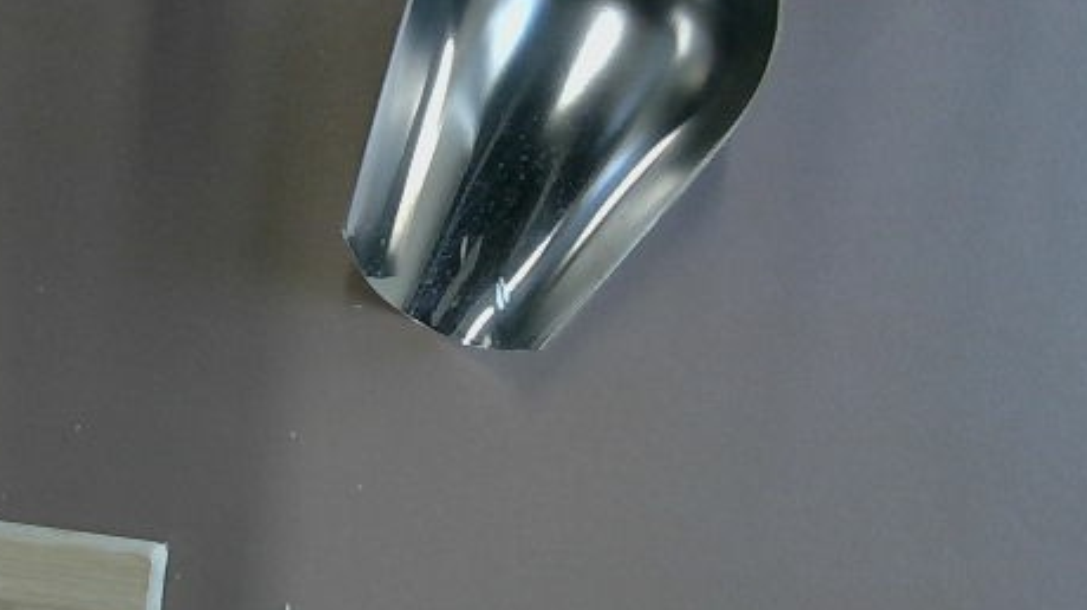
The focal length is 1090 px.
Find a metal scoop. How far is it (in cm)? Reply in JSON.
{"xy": [573, 72], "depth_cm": 31.1}
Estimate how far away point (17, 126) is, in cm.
33.6
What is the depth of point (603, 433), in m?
0.342
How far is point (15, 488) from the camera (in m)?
0.344
